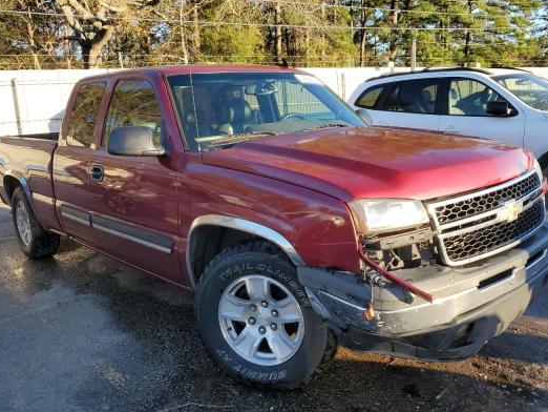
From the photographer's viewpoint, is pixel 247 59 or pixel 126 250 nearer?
pixel 126 250

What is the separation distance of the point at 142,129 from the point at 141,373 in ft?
5.08

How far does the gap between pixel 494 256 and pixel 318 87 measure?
2.26 metres

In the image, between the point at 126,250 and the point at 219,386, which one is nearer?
the point at 219,386

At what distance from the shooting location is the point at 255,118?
3730mm

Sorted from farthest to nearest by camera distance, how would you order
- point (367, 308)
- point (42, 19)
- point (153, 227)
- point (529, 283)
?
point (42, 19)
point (153, 227)
point (529, 283)
point (367, 308)

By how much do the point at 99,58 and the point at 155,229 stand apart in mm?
24640

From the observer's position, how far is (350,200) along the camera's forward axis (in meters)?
2.43

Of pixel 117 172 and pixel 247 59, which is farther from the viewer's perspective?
pixel 247 59

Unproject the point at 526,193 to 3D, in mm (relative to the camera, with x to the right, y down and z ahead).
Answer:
(1474, -71, 3018)

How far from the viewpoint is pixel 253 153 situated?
3.07m

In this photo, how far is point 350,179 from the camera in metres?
2.55

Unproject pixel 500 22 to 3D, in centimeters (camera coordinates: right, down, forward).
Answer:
(1878, -1521, 4261)

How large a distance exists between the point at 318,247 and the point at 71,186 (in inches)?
110

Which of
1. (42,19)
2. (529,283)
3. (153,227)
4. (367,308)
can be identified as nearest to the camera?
(367,308)

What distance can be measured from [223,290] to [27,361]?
1.60 metres

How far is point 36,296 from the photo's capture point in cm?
476

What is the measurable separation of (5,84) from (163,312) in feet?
44.0

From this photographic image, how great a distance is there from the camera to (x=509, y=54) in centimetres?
4350

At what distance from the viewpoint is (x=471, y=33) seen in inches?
1685

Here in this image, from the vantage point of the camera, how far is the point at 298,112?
13.2 ft

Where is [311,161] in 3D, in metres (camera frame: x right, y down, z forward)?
(0.20, -0.24, 2.83)

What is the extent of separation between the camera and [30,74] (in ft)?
50.4
